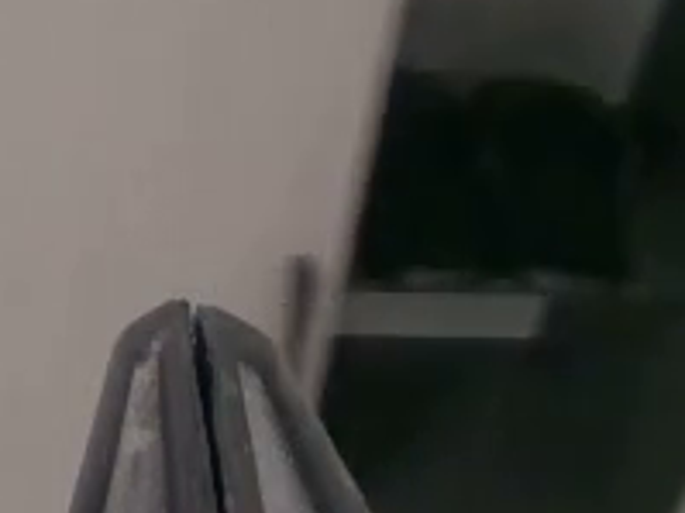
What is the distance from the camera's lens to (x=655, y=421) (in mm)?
583

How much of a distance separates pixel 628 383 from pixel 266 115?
316 mm

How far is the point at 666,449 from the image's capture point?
0.567 meters

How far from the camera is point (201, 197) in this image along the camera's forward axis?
0.385 metres

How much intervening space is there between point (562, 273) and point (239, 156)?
0.182 metres

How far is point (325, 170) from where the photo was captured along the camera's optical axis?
1.281 feet

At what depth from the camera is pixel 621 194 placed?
1.827 ft

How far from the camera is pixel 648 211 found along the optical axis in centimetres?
57.5

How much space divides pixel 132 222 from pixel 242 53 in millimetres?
70

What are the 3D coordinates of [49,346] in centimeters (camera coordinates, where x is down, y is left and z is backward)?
(3.3, 10.8, -40.8)

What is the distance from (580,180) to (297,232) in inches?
7.92

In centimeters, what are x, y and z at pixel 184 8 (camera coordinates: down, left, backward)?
(-7.4, 4.8, -34.4)

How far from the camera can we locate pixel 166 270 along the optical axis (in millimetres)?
400

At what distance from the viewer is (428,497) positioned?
634 millimetres

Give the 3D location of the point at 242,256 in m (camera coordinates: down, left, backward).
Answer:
(0.000, 0.036, -0.404)

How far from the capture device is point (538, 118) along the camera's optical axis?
0.592 metres

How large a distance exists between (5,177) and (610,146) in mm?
325
